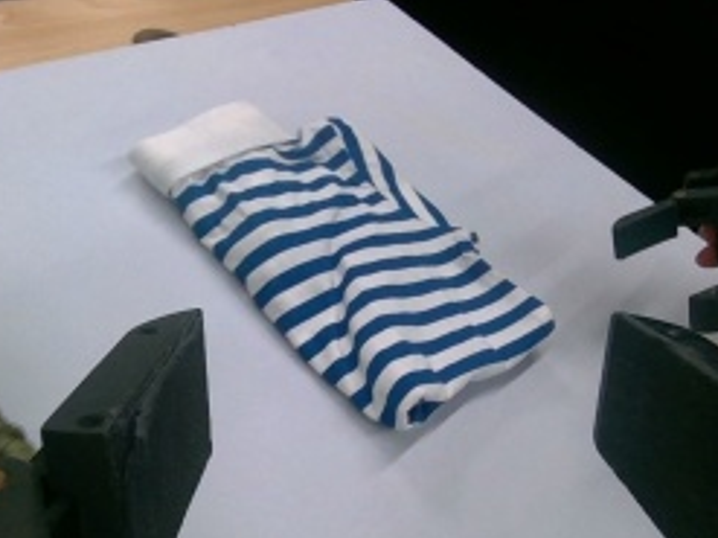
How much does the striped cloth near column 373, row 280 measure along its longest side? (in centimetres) Around 21.4cm long.
